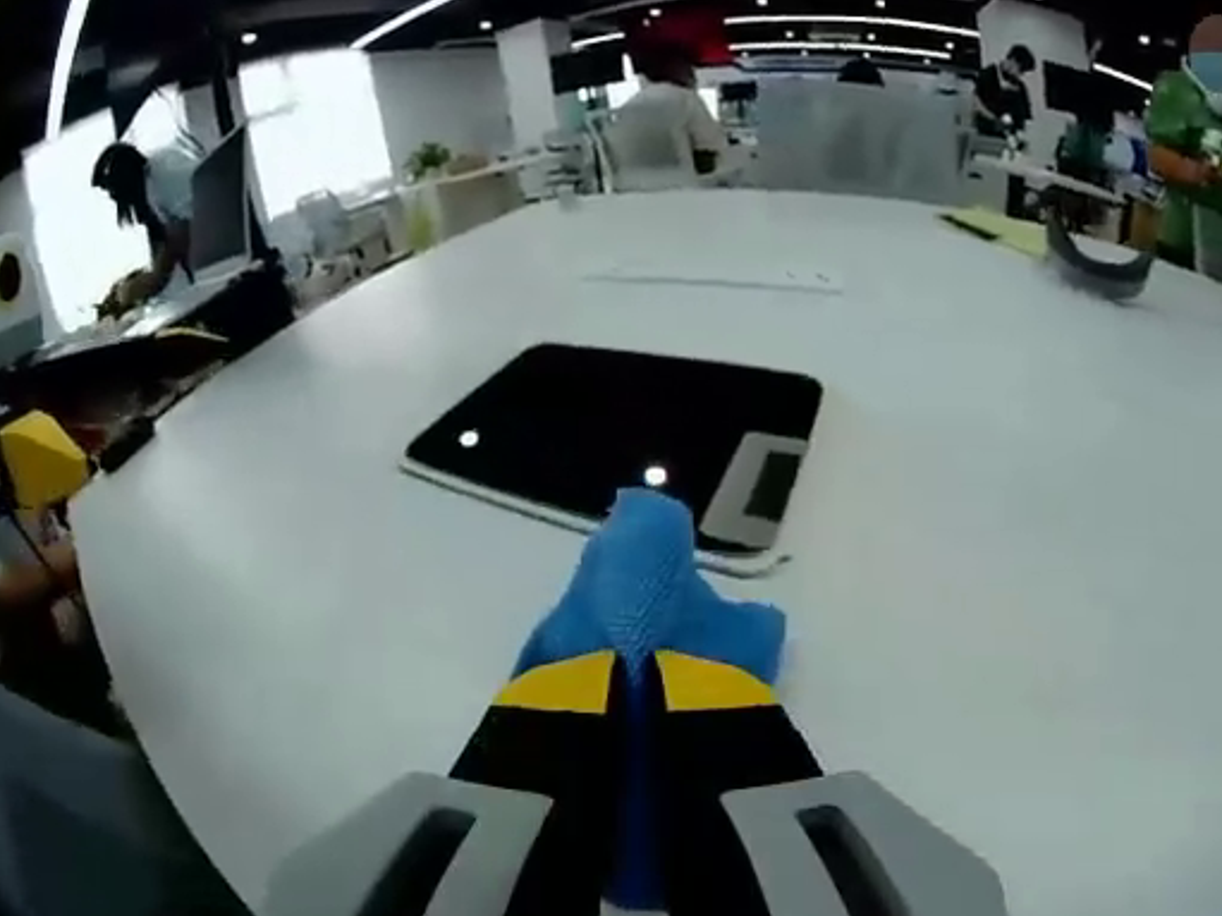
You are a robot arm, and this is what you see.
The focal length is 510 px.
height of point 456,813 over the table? 10.4 cm
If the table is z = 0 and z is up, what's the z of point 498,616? 0.0 cm
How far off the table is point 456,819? 10.2 cm
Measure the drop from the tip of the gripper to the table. 5.1 cm
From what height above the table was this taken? 17.0 cm
